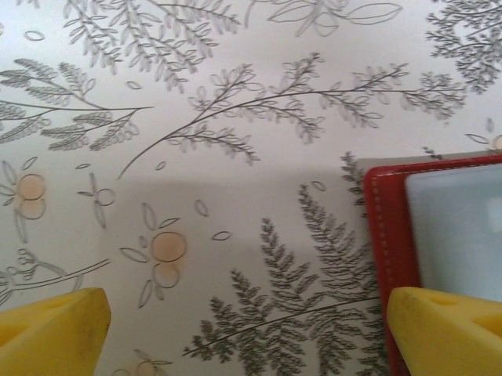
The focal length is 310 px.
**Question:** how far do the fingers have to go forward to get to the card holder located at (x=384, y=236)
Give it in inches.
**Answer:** 0.7 inches forward.

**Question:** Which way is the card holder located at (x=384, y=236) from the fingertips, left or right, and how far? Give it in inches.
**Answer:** My estimate is 1.7 inches right.

